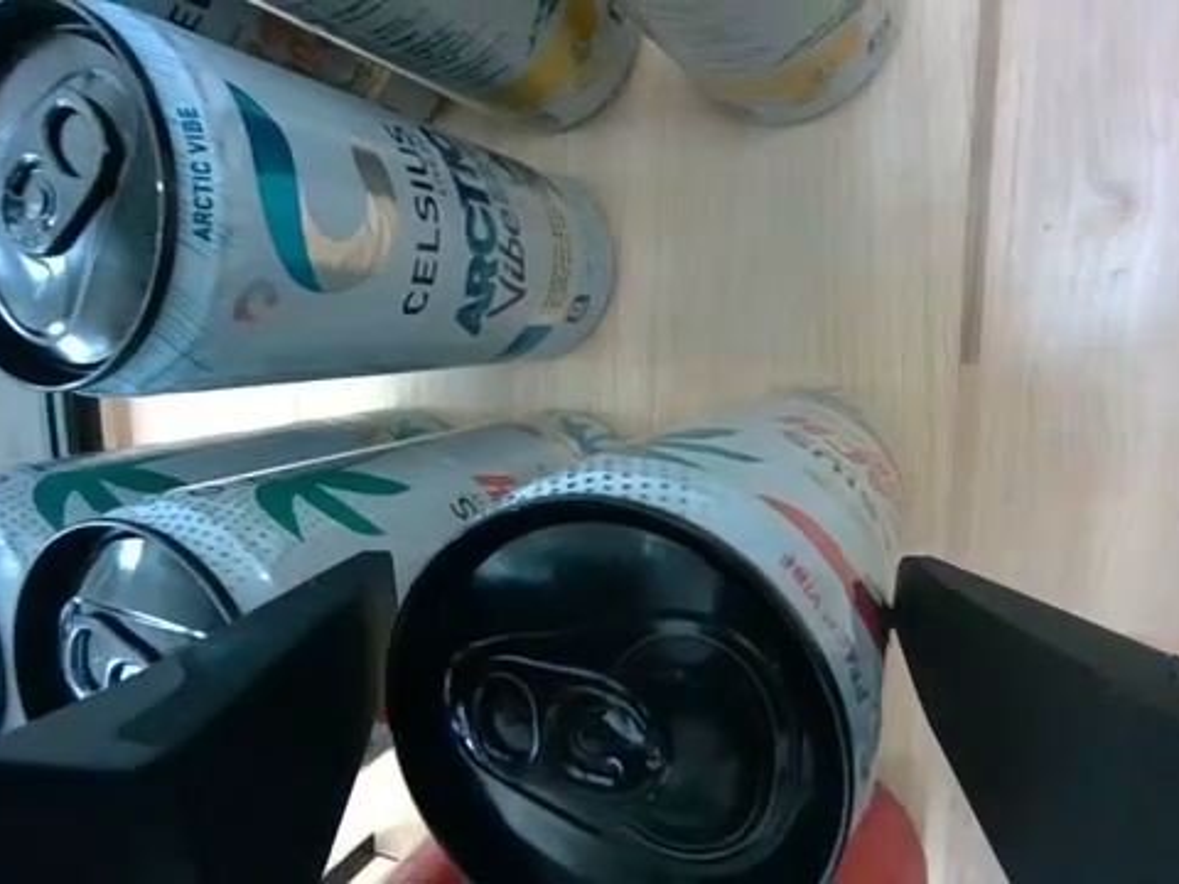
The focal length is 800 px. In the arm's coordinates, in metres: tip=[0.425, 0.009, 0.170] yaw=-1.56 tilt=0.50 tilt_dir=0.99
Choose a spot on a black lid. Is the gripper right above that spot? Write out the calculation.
Black lid: pixel (620, 713)
Going straight down, the gripper lands at: (647, 587)
Offset right in the picture ≈ 0.005 m, after correcting for the viewing angle (in raw pixels, the point is left of the landing spot)
Offset up in the picture ≈ -0.007 m
Picture right, in the arm's axes = (cos(yaw), sin(yaw)) = (cos(-1.56), sin(-1.56)) = (0.011, -1.000)
Picture up, in the arm's axes = (-sin(yaw), cos(yaw)) = (1.000, 0.011)
Move = offset right × picture right + offset up × picture up = 0.005 × (0.011, -1.000) + (-0.007) × (1.000, 0.011) = (-0.007, -0.005) m
New position = tip + move = (0.425, 0.009) + (-0.007, -0.005) = (0.418, 0.004) m
Distance to move = √((-0.007)² + (-0.005)²) = 0.009 m
Lined up (within 0.02 m)? 0.009 < 0.02, so yes
